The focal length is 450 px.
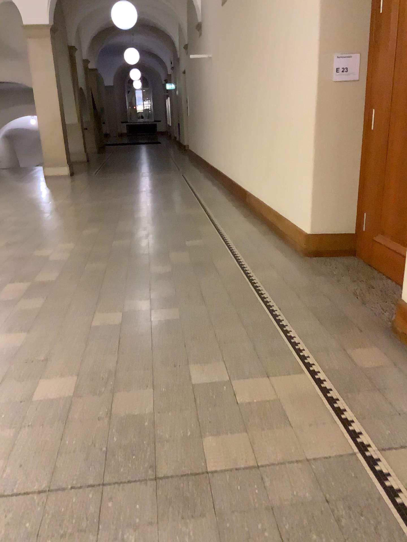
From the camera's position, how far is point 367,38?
363 cm

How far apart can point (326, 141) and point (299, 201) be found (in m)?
0.64

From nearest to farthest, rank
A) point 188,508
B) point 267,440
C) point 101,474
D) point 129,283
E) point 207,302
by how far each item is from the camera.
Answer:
point 188,508 < point 101,474 < point 267,440 < point 207,302 < point 129,283

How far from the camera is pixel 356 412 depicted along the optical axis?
6.74 ft

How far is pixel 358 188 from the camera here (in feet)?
13.1

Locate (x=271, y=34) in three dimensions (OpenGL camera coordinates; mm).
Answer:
(741, 2497, -4871)

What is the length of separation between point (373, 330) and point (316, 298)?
22.7 inches

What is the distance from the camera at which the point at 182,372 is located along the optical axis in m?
2.44

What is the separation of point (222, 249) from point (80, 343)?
81.9 inches

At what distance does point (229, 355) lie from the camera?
8.54 feet

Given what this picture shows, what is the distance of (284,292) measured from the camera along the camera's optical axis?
3457 mm

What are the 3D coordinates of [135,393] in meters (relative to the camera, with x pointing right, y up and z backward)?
(-0.34, -0.65, -2.26)

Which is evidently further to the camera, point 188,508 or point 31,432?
point 31,432

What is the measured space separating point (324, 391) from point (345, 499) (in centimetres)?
65

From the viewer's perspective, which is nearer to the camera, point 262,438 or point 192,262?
point 262,438

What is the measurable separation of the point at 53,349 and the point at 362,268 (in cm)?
259

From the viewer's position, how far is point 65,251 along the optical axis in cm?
466

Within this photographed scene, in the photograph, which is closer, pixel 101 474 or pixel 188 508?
pixel 188 508

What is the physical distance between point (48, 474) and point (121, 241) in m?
3.36

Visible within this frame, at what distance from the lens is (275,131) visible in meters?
4.94

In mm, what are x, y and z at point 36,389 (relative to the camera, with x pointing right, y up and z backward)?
(-853, -638, -2312)

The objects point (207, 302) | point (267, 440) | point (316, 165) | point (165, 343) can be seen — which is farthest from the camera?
point (316, 165)

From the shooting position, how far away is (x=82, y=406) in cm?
217
